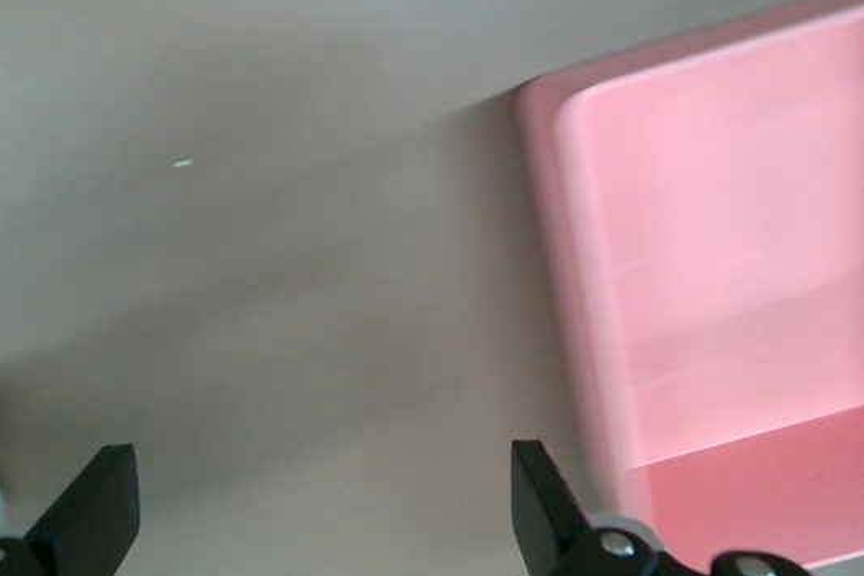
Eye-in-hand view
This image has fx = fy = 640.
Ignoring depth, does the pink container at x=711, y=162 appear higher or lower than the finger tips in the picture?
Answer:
higher
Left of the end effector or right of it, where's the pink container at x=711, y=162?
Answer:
right
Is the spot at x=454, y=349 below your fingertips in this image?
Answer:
no
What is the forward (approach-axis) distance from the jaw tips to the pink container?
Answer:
9.3 inches
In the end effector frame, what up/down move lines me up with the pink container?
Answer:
up: 2.7 inches
